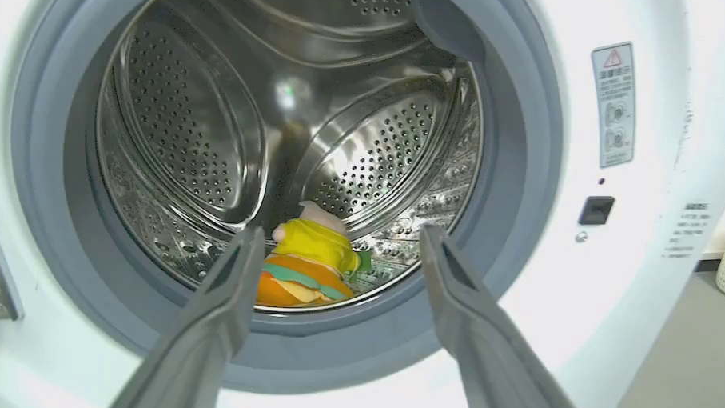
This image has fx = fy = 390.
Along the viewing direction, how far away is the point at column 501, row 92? 9.8 inches
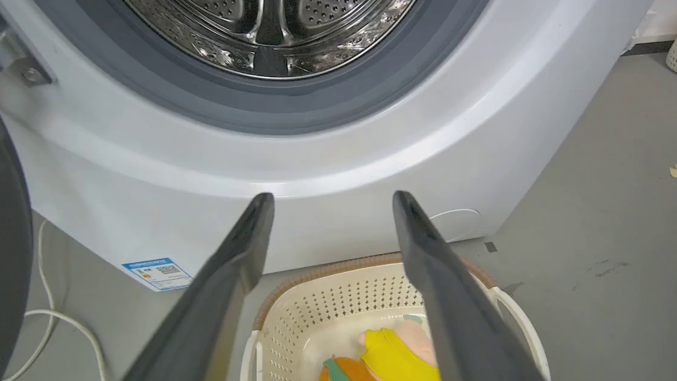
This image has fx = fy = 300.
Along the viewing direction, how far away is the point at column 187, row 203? 13.1 inches
